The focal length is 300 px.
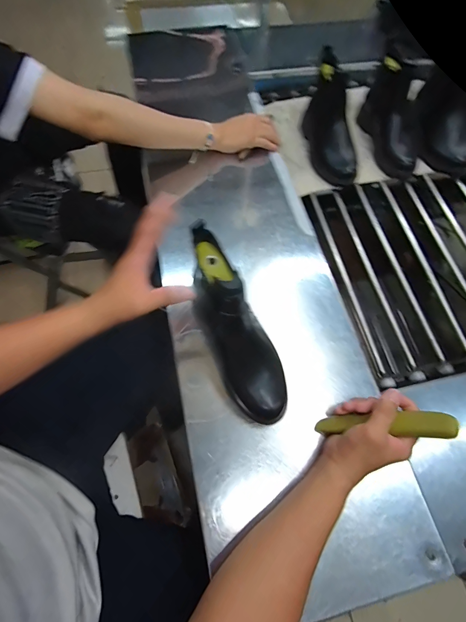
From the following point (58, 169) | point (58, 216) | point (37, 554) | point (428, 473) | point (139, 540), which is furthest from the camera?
point (58, 169)

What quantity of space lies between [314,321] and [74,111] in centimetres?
51.8

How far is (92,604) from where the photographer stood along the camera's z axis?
1.185 feet

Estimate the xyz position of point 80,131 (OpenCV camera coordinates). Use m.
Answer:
(-0.260, -0.306, 0.514)

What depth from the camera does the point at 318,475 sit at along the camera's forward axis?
377 millimetres

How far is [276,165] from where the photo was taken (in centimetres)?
66.7

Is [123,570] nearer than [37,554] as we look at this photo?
No

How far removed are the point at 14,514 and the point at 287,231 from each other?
1.878 feet

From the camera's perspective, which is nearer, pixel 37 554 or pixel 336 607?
pixel 37 554

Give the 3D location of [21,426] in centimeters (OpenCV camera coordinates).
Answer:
(-30.9, 16.9, 44.1)

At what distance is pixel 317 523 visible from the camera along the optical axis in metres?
0.351

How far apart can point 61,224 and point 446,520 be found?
2.753 ft

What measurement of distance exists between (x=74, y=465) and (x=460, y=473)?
0.601m

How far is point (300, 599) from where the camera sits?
1.047ft

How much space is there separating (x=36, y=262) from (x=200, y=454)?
0.882 meters

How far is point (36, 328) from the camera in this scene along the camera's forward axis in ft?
1.131

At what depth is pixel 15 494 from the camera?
330 millimetres

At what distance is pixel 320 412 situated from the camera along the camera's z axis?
1.524 feet

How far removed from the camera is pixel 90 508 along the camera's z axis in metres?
0.405

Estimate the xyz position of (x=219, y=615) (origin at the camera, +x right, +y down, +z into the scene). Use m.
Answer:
(-0.014, 0.310, 0.306)

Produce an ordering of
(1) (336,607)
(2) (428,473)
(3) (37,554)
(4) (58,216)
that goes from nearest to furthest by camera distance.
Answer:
(3) (37,554) → (1) (336,607) → (2) (428,473) → (4) (58,216)

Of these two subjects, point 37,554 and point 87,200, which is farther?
point 87,200

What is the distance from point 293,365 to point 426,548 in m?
0.282
